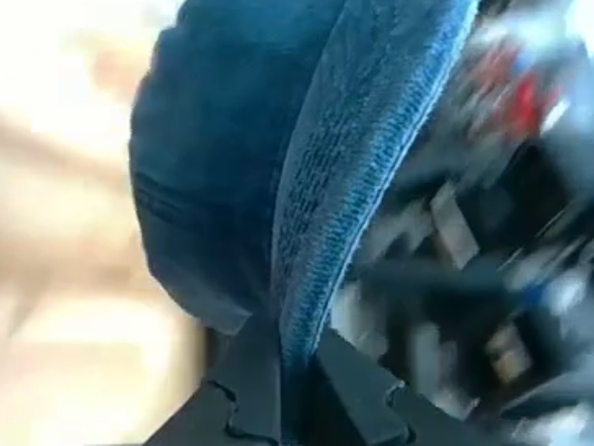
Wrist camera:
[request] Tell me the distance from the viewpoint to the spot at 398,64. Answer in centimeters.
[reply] around 9.1 centimeters
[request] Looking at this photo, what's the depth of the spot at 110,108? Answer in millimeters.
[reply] around 409 millimeters
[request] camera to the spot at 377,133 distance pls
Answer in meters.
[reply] around 0.089 meters
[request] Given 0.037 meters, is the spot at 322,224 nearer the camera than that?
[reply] no
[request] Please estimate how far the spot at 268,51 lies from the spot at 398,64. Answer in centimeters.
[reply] around 3.8 centimeters
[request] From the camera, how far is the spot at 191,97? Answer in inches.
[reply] around 5.0 inches
